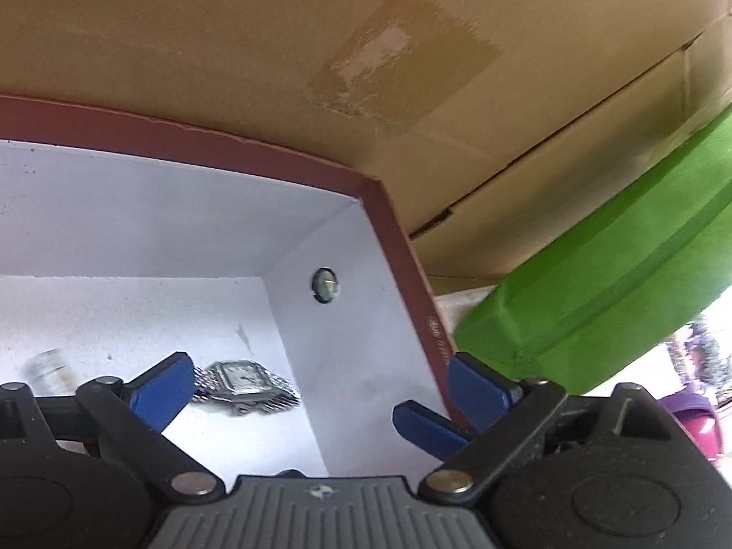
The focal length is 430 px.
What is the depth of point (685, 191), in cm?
22.0
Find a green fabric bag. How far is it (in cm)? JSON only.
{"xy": [635, 265], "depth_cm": 25.4}
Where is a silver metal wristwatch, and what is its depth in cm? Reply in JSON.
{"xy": [242, 385], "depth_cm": 20.9}
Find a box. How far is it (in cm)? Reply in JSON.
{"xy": [48, 370], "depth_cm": 15.6}
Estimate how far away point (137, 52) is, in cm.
10.8
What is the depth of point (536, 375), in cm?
30.8
